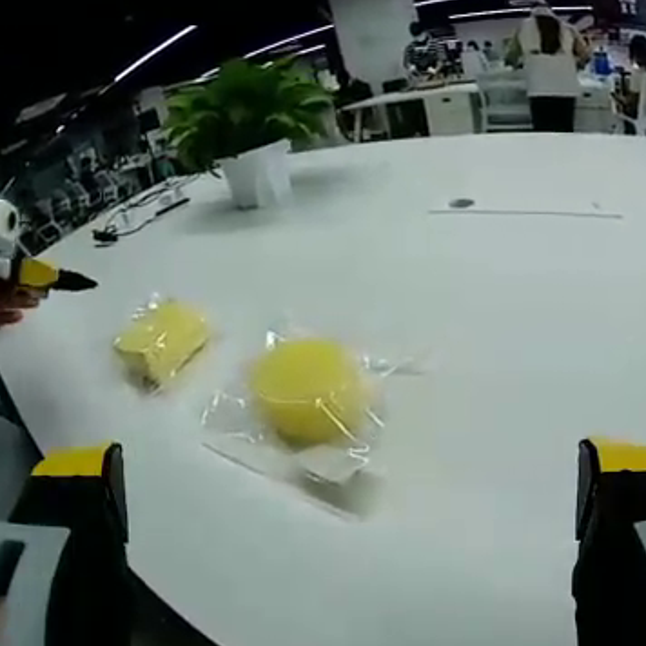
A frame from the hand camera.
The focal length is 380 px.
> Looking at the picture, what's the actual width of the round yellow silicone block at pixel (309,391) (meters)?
I'd estimate 0.077 meters.
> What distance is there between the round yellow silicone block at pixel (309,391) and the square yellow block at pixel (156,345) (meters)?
Roughly 0.186 meters in a straight line.
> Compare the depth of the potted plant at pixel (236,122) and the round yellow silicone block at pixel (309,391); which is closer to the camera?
The round yellow silicone block is nearer the lens.
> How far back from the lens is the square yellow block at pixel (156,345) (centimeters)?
Depth: 33.6 centimeters.
